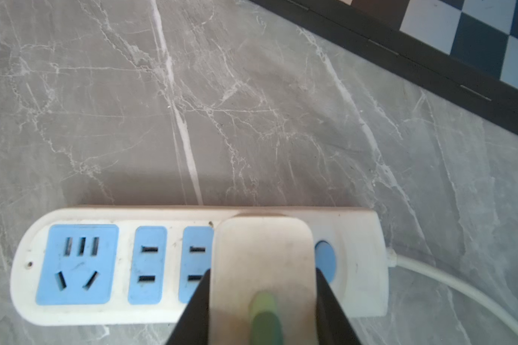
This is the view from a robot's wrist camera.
Hey, is the white charger block at (262, 246) within 0.016m of your fingertips right now? -> no
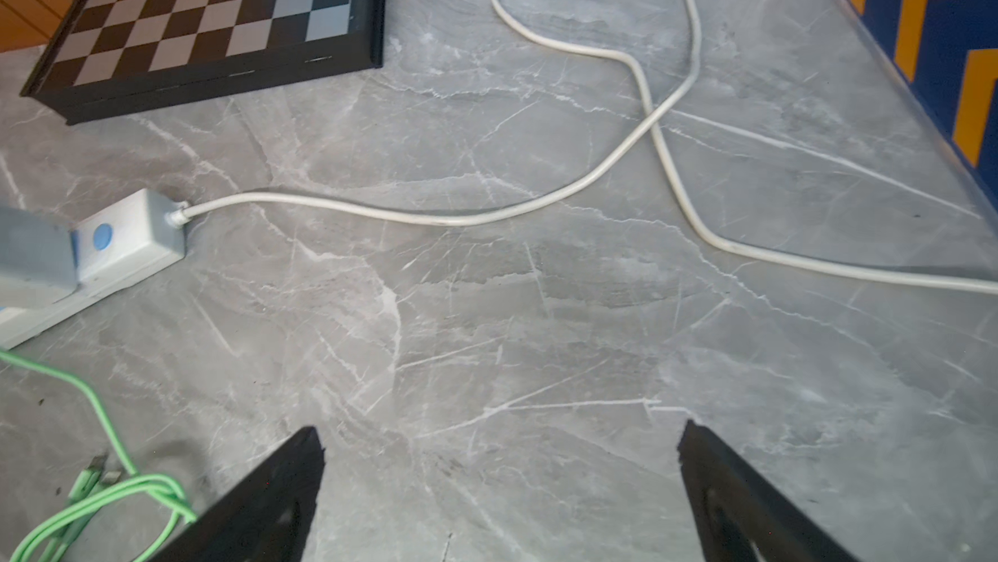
Hey, is the chessboard at (206, 11) within 0.2m of your fingertips right now? -> no
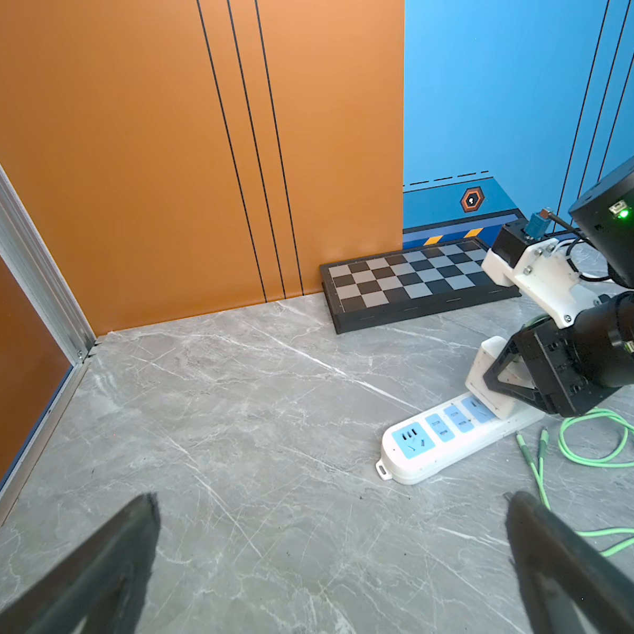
Hey, is the white charger block at (478, 372) within 0.2m of your fingertips right now? -> no
